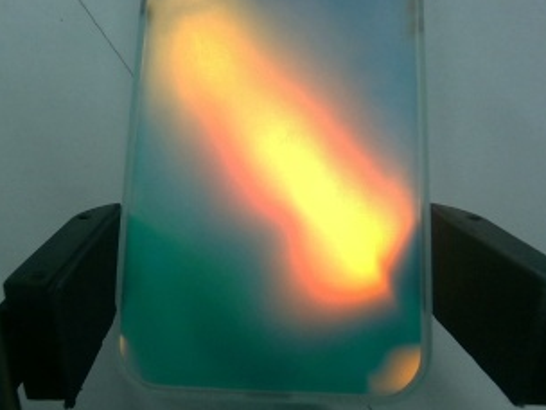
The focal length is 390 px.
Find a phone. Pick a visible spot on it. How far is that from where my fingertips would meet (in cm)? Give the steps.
Where the fingertips would meet: pixel (265, 231), depth ≈ 11.2 cm
Phone: pixel (273, 303), depth ≈ 8.0 cm
Ahead = object depth − fingertip depth = 8.0 − 11.2 = -3.2 cm
Right of the fingertips ≈ -0.1 cm
Down from the fingertips ≈ 1.3 cm
Distance = √(ahead² + right² + down²) = √((-3.2)² + (-0.1)² + 1.3²) = 3.5 cm
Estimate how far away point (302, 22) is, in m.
0.092
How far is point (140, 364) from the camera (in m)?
0.080
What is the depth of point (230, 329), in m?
0.079
